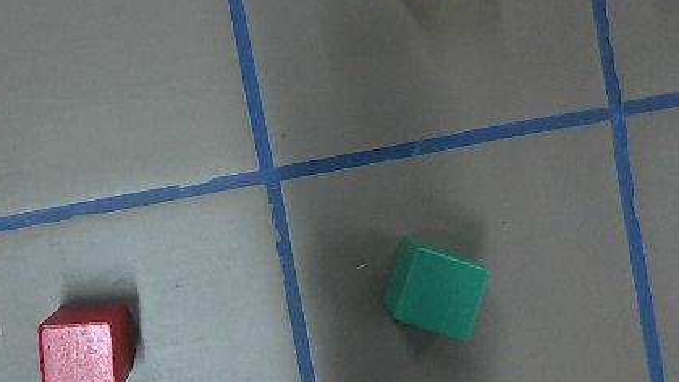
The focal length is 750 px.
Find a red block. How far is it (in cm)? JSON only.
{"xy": [84, 340], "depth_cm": 48.1}
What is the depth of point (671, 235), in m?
0.517
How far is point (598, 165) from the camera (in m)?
0.515
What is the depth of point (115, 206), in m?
0.524
